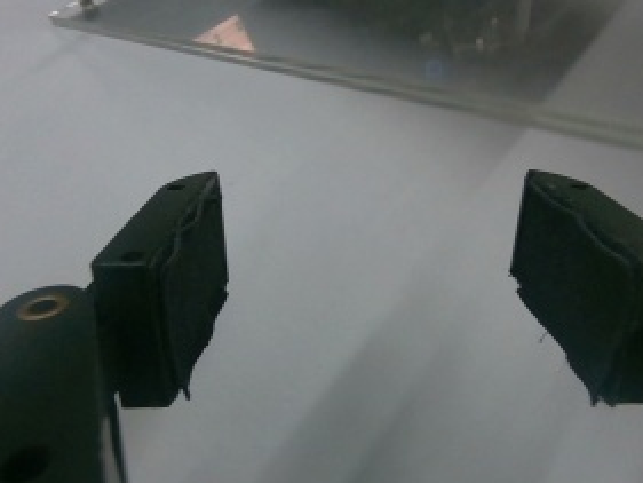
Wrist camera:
- estimated depth of the point at [339, 447]: 12.9 cm
- the point at [634, 127] z-depth: 19.3 cm
- far object the point at [429, 310] vs the point at [520, 53]: The point at [520, 53]
- viewer distance to the point at [497, 353]: 14.2 cm
- sensor-to-point at [44, 202] distance: 17.9 cm
- camera range to the point at [282, 220]: 17.1 cm
- distance from the point at [520, 53] to the point at [282, 220]: 14.1 cm
